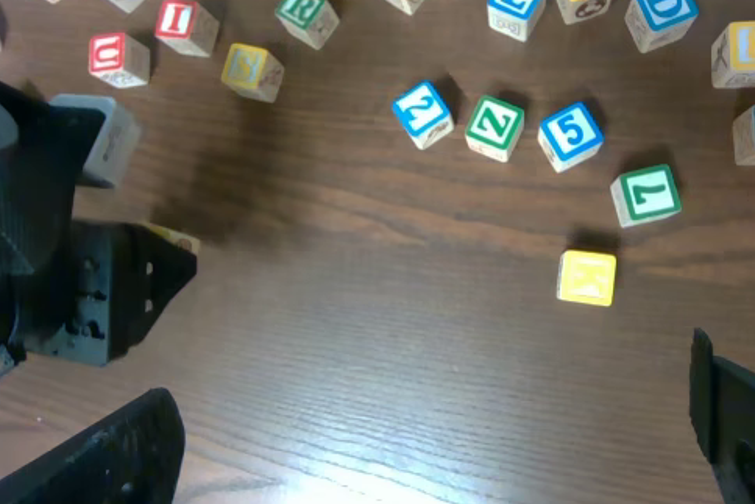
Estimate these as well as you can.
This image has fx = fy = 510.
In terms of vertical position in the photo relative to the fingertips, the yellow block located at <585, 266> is further up.
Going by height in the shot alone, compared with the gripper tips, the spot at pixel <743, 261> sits higher.
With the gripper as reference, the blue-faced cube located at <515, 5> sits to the right.
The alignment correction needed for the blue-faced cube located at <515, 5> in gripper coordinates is 6 cm to the right and 7 cm up.
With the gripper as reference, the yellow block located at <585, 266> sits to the right.
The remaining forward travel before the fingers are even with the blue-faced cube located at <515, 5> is 29 cm.
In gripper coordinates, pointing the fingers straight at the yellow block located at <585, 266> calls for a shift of 10 cm to the right and 8 cm down.
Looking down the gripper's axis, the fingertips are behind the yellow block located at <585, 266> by 20 cm.
